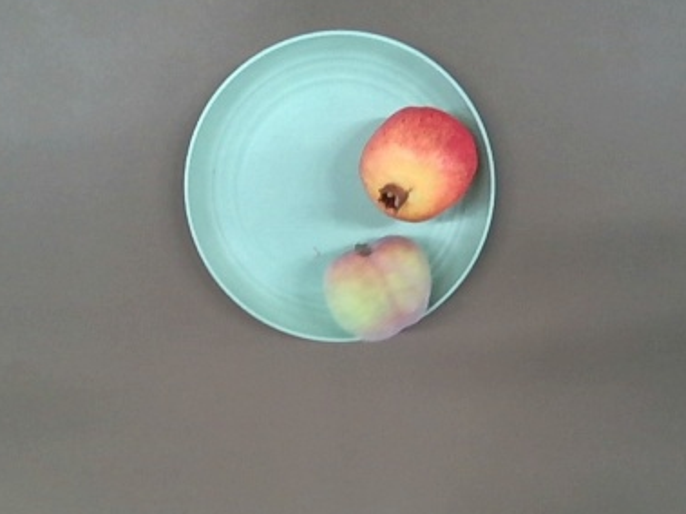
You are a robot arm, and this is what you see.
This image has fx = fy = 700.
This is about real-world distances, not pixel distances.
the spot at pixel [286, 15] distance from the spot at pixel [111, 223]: 0.209 m
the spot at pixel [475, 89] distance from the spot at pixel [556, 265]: 0.148 m
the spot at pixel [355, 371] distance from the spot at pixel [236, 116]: 0.221 m
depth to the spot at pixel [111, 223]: 0.550 m
